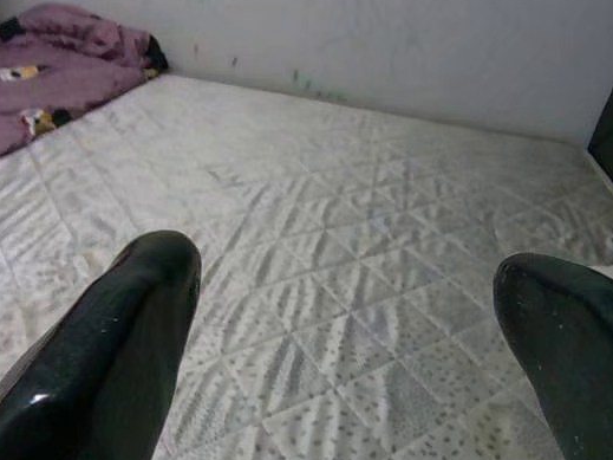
1. Given 20 centimetres, is the surface at (116,282) nearer the camera than that?
A: No
B: Yes
B
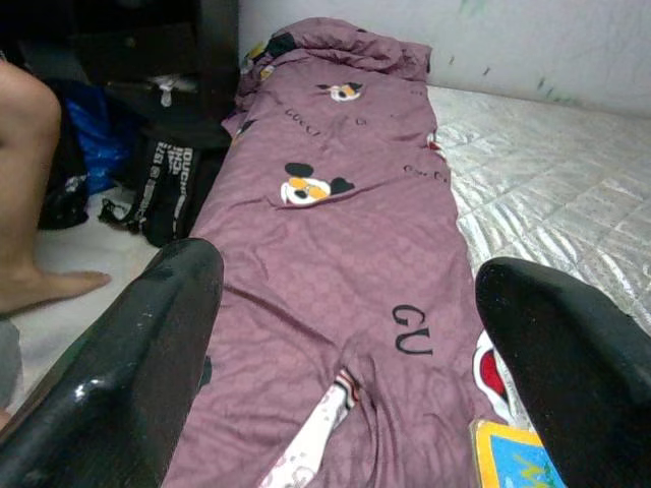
2. Given 140 centimetres, is the surface at (173,229) nearer the camera than that?
A: Yes
B: No
A
